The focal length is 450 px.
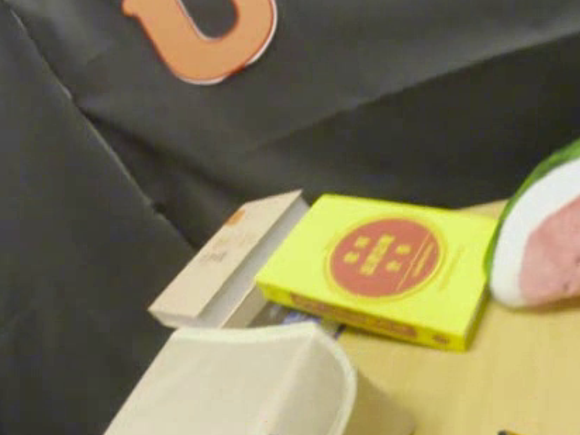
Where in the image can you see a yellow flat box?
(380, 266)

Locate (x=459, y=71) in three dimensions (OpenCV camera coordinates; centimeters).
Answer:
(21.3, -22.6, 54.0)

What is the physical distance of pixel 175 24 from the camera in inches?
28.41

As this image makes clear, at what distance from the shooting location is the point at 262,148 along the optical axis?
0.80 m

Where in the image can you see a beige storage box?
(268, 428)

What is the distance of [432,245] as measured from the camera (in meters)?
0.47

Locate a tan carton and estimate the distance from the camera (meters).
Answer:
[225, 262], 0.598 meters

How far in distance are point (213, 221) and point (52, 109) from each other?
1.718 ft

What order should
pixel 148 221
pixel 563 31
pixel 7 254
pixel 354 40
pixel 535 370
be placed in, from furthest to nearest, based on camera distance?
1. pixel 148 221
2. pixel 7 254
3. pixel 354 40
4. pixel 563 31
5. pixel 535 370

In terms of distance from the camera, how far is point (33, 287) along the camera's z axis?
2.967ft

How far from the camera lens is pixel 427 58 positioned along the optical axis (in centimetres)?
55.1

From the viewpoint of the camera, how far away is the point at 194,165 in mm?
916

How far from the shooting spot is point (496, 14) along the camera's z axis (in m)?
0.46

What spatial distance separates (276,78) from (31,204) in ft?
2.16

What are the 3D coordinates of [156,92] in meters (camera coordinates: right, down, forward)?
(-0.273, -0.280, 0.842)

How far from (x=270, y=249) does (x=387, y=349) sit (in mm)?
228

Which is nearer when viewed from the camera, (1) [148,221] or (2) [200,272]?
(2) [200,272]

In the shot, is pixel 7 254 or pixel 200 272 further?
pixel 7 254

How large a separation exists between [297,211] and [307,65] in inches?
10.00

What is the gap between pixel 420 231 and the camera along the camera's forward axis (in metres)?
0.49
